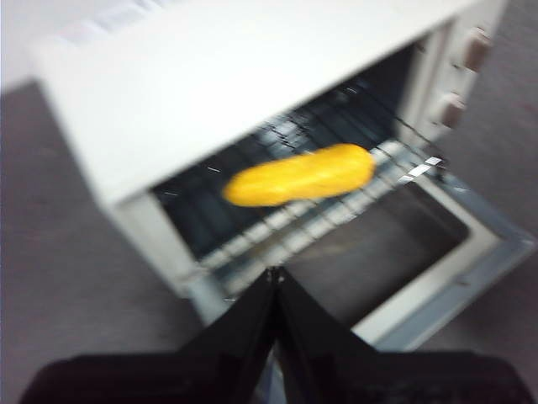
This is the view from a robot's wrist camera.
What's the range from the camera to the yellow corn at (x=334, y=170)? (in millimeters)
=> 340 mm
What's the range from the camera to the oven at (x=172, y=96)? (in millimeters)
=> 281 mm
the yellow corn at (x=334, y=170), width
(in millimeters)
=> 39 mm
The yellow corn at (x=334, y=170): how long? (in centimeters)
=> 13.9 cm
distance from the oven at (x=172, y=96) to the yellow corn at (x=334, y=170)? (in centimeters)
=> 15.0 cm
